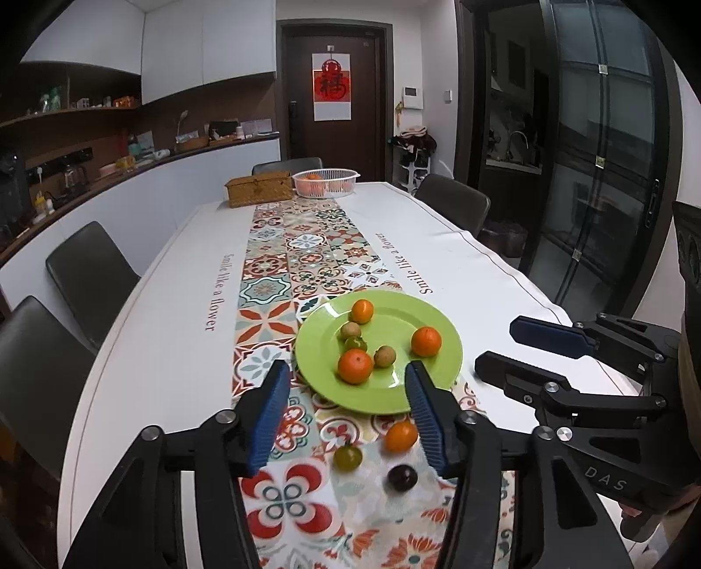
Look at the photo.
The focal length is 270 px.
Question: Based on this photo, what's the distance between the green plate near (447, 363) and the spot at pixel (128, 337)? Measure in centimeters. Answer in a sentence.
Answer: The distance separating the green plate near (447, 363) and the spot at pixel (128, 337) is roughly 53.5 cm.

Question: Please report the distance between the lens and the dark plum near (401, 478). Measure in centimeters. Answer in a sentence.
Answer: The camera sees the dark plum near (401, 478) at a depth of 20.2 cm.

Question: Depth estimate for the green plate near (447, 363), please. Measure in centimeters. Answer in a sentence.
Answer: From where the picture was taken, the green plate near (447, 363) is about 31.4 cm away.

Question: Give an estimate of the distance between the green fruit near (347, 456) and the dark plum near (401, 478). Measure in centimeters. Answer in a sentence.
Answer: Between the green fruit near (347, 456) and the dark plum near (401, 478), the distance is 5.5 cm.

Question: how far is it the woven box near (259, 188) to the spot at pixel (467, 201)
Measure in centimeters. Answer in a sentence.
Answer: Measured point to point, the woven box near (259, 188) and the spot at pixel (467, 201) are 73.8 cm apart.

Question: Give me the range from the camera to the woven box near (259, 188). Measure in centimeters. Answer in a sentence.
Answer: The distance between the lens and the woven box near (259, 188) is 92.5 cm.

